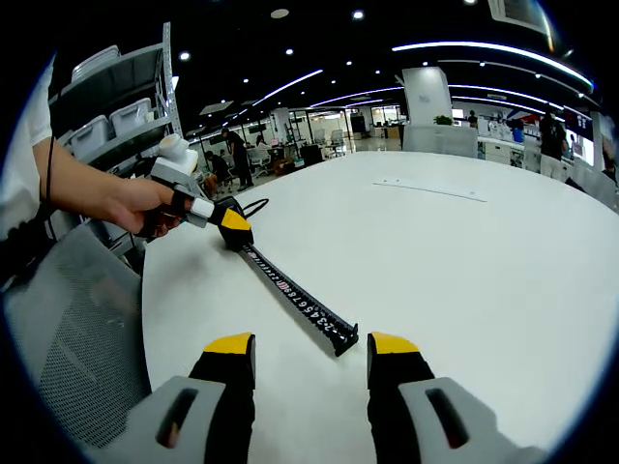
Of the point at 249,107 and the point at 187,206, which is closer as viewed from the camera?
the point at 187,206

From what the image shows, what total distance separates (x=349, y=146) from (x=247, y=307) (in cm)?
545.6

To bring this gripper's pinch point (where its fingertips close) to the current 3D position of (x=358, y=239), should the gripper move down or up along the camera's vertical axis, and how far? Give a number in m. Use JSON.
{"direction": "up", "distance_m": 0.061}

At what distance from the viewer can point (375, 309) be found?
0.580 ft

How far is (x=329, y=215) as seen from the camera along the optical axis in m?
0.385

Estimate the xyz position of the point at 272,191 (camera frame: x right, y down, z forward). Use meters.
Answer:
(-0.130, -0.149, 0.631)

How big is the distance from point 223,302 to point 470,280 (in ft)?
0.939

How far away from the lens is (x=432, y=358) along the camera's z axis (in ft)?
0.385

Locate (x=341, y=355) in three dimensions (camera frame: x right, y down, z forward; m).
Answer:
(0.023, 0.094, 0.143)

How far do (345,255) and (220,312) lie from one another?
171 millimetres

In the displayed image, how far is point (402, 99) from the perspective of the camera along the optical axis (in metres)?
4.470

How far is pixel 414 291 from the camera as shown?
0.600 feet

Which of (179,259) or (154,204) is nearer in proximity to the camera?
(154,204)

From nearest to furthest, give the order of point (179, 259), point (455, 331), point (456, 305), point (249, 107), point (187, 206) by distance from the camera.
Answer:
point (455, 331) < point (456, 305) < point (187, 206) < point (179, 259) < point (249, 107)

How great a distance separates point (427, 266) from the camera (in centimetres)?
20.8

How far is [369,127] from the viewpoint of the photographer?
208.71 inches

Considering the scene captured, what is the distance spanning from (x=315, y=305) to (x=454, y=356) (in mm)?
132

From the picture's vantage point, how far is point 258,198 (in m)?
0.594

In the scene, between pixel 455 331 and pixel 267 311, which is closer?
pixel 455 331

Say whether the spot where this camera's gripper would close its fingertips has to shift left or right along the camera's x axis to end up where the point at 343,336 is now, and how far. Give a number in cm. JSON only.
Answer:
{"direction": "right", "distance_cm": 2.0}

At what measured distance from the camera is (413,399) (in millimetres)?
46

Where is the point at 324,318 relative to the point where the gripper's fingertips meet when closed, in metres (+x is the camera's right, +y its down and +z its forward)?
(0.006, 0.008, 0.041)

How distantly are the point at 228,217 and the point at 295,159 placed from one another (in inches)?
174.56

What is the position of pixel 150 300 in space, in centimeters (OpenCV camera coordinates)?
(-26.6, 10.1, 24.4)

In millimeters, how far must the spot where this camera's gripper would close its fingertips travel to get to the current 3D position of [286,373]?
53

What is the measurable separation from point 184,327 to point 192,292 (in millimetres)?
67

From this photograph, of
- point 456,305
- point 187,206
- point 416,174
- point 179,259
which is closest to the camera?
point 456,305
